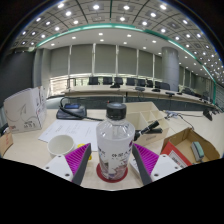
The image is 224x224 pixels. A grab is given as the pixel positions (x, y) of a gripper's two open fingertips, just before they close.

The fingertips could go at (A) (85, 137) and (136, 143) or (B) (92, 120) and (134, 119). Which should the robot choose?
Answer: B

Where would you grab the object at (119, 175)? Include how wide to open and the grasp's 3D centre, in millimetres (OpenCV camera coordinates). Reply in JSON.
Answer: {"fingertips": [[94, 120], [136, 126]], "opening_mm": 69, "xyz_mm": [4, 19, 138]}

